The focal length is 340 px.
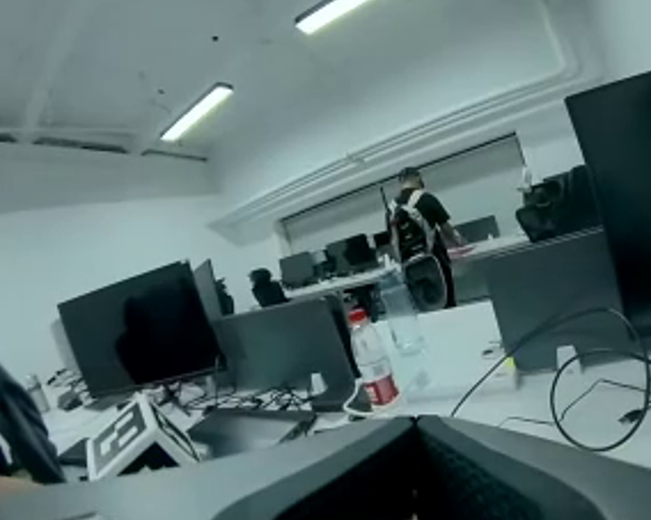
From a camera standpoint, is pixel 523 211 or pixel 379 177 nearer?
pixel 523 211

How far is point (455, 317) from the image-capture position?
1164 millimetres

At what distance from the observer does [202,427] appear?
0.874m

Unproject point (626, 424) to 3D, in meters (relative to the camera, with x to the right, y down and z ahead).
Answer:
(0.390, 0.233, 0.326)

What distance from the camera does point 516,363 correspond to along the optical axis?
577 millimetres

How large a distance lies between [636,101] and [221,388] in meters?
1.379

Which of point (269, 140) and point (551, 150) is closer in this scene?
point (551, 150)

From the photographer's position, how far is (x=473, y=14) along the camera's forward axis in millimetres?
2844

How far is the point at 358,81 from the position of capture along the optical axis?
3797 mm

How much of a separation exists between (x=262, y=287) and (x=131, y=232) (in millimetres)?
2001

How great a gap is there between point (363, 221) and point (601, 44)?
3.369 metres

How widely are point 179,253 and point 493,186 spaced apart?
4247mm

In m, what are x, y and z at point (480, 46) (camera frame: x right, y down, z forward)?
(1.469, -2.193, 2.906)

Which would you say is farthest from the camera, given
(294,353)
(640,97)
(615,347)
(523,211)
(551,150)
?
(551,150)

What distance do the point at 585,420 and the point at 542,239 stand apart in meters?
2.427

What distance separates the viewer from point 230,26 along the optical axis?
2.991m

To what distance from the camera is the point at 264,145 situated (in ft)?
16.036

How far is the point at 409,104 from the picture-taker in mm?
3516

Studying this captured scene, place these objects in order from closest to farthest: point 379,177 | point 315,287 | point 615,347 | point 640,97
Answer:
point 640,97
point 615,347
point 379,177
point 315,287

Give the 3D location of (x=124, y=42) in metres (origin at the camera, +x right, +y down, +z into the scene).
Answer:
(-1.967, -1.963, 2.841)

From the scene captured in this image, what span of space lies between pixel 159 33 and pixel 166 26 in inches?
4.49

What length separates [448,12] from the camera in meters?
2.989

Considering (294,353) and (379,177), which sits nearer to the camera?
(294,353)
